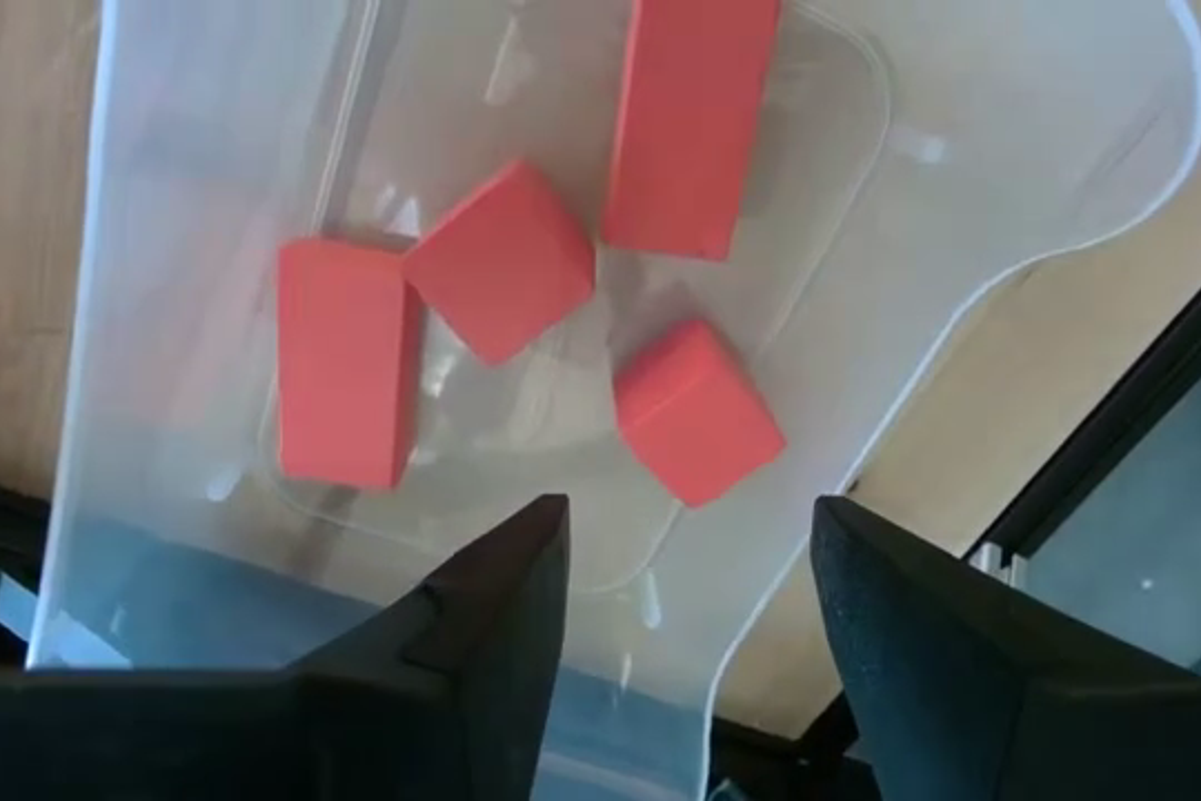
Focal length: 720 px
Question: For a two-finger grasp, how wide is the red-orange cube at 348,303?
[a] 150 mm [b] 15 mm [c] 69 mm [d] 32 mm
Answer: d

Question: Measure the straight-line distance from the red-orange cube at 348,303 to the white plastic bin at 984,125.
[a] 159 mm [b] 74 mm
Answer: a

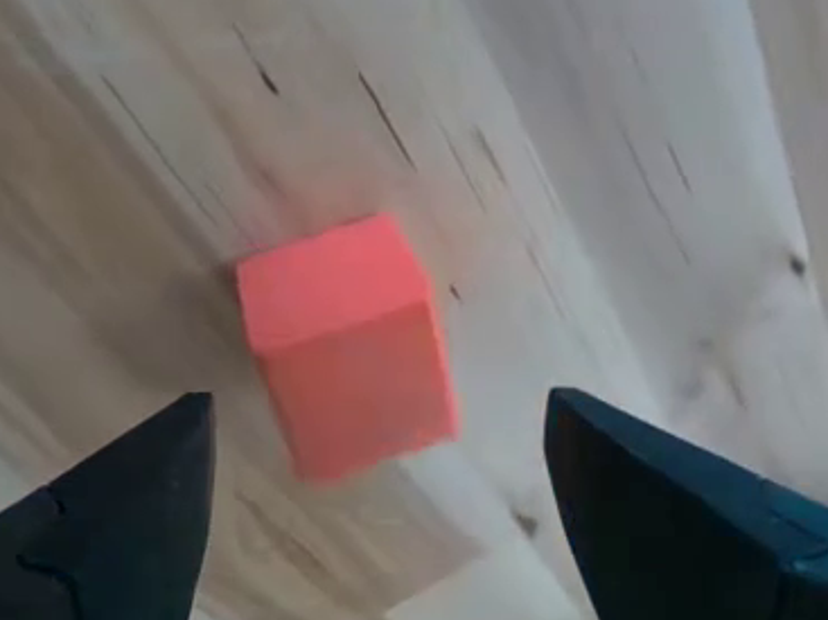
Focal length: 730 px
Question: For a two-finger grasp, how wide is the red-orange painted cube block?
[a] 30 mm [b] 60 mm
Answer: a

